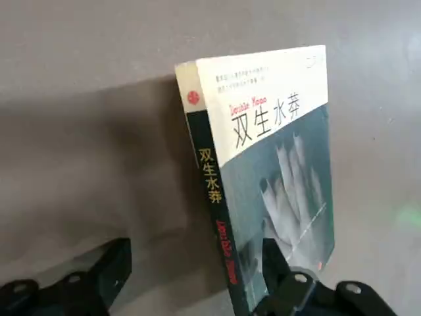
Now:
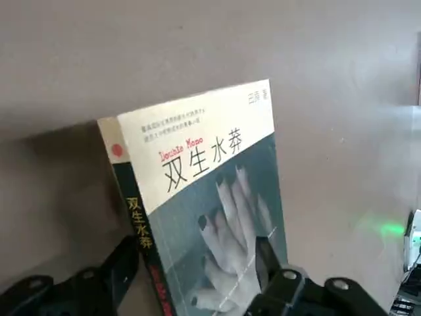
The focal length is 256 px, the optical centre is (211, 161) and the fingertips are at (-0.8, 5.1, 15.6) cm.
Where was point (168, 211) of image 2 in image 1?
[236, 168]
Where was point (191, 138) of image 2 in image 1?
[256, 96]
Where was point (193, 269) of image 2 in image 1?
[254, 232]
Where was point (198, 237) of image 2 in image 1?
[259, 200]
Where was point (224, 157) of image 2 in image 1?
[284, 121]
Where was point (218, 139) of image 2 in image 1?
[279, 102]
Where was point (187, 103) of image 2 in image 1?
[253, 59]
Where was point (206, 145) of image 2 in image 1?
[269, 106]
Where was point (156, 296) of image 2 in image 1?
[221, 256]
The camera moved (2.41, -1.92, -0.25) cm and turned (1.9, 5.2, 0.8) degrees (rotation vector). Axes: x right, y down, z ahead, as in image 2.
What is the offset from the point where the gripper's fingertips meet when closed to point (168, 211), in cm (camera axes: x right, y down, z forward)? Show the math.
In image 1: (236, 168)
Lens distortion: small
With the camera's turn undone = (236, 168) rotated by (-1.9, -5.2, -0.8) degrees = (213, 176)
Parallax in x = 213 - 168 = 45 px
Pixels from centre = 213 - 211 = 2 px
Depth = (focal length × move right - pixels from centre × move ahead) / parallax = (256 × 2.41 - 2 × (-0.25)) / 45 = (616.96 - (-0.5)) / 45 = 617.46 / 45 = 13.7 cm
Right of the camera = (x - centre x) × depth / focal length = (168 - 211) × 13.7 / 256 = -2.3 cm
Down from the camera = (y - centre y) × depth / focal length = (211 - 161) × 13.7 / 256 = 2.7 cm
From the fingertips = (right, down, depth) - fingertips = (-2.3, 2.7, 13.7) - (-0.8, 5.1, 15.6) = (-1.5, -2.4, -1.9) cm
If I closed now, would that point be between the fingertips? no
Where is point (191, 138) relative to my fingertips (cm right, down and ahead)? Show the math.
In image 1: (256, 96)
Lens distortion: small
With the camera's turn undone = (256, 96) rotated by (-1.9, -5.2, -0.8) degrees = (231, 105)
Parallax in x = 231 - 191 = 40 px
Pixels from centre = 231 - 211 = 20 px
Depth = (focal length × move right - pixels from centre × move ahead) / parallax = (256 × 2.41 - 20 × (-0.25)) / 40 = (616.96 - (-5)) / 40 = 621.96 / 40 = 15.5 cm
Right of the camera = (x - centre x) × depth / focal length = (191 - 211) × 15.5 / 256 = -1.2 cm
Down from the camera = (y - centre y) × depth / focal length = (138 - 161) × 15.5 / 256 = -1.4 cm
From the fingertips = (right, down, depth) - fingertips = (-1.2, -1.4, 15.5) - (-0.8, 5.1, 15.6) = (-0.4, -6.5, -0.1) cm
If I closed now, would that point be between the fingertips? no
